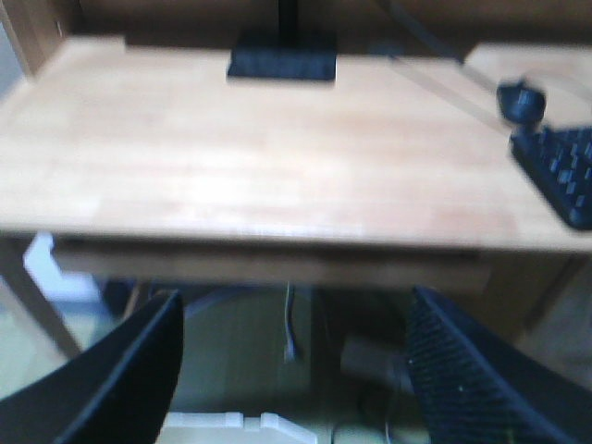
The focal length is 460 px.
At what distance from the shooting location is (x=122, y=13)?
2.805 feet

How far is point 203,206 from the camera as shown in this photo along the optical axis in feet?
1.723

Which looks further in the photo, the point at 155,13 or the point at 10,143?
the point at 155,13

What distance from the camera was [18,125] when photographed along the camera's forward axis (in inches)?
24.59

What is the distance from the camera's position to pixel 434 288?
560mm

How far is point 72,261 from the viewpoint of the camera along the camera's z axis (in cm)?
56.5

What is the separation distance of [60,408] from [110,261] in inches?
21.05

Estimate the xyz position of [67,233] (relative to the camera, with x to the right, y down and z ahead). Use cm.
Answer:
(-25.2, 2.9, 51.0)

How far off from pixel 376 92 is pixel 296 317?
0.742 metres

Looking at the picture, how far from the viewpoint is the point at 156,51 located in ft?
2.563

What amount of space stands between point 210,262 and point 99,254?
0.438 feet

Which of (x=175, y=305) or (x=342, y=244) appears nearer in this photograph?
(x=175, y=305)

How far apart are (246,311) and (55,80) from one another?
2.540 feet

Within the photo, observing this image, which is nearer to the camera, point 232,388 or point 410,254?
point 410,254

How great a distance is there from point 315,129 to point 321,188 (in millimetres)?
117

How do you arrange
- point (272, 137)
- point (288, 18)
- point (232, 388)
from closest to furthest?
point (272, 137) < point (288, 18) < point (232, 388)

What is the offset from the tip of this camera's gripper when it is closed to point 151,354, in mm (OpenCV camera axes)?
(-28, -2, -32)

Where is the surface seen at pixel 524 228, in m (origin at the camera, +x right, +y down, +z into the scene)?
(0.250, 0.023, 0.510)

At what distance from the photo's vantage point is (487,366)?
0.081 metres

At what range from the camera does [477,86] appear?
72.0 cm

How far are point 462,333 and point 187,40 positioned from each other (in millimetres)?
820

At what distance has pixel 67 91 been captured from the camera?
688 millimetres

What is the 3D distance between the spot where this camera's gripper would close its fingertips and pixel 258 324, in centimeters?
116.3

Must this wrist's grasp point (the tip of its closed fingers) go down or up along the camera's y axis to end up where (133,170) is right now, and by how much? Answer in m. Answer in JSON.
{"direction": "up", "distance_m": 0.075}

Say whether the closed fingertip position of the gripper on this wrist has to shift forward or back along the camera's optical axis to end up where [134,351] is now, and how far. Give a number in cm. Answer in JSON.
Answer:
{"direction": "back", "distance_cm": 3.6}

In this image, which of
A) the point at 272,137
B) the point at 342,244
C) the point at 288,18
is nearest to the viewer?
the point at 342,244

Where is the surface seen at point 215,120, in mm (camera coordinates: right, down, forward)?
(-115, -120, 641)
